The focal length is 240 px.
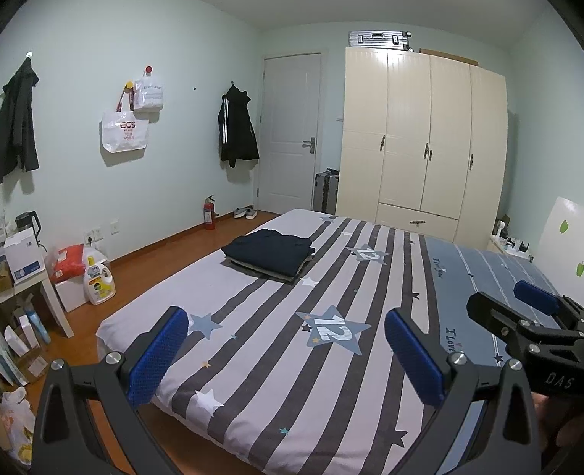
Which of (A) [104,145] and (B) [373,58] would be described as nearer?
(A) [104,145]

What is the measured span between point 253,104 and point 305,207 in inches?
60.84

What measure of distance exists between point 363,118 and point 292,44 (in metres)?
1.614

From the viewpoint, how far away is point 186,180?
7.027 feet

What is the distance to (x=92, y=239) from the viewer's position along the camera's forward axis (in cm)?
133.0

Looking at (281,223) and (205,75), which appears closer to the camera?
(281,223)

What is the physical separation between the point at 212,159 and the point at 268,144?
2.761 ft

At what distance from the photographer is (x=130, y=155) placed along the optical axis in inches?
58.78

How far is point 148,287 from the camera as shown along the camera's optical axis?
1431 millimetres

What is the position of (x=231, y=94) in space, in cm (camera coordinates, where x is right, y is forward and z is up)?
(-67.8, 223.3, 162.1)

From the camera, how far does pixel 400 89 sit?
155.7 cm

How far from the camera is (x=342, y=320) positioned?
65.2 centimetres

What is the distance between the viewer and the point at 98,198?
4.339 ft

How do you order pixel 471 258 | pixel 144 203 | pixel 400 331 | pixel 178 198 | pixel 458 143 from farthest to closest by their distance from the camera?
pixel 178 198, pixel 144 203, pixel 458 143, pixel 471 258, pixel 400 331

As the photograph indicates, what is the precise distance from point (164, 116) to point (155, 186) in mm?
656

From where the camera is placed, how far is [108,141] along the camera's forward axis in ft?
3.999

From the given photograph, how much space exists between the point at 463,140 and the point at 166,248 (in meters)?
2.878

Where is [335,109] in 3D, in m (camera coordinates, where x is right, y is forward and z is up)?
(0.508, 2.359, 1.467)

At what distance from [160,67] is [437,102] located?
242.6cm

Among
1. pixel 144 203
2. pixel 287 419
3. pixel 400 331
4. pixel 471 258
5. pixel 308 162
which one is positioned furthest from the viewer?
pixel 308 162

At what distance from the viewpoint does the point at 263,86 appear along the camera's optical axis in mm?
2629

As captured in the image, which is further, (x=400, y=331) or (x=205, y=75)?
(x=205, y=75)

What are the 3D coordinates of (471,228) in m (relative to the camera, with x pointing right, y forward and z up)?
(1.616, 1.637, 0.076)
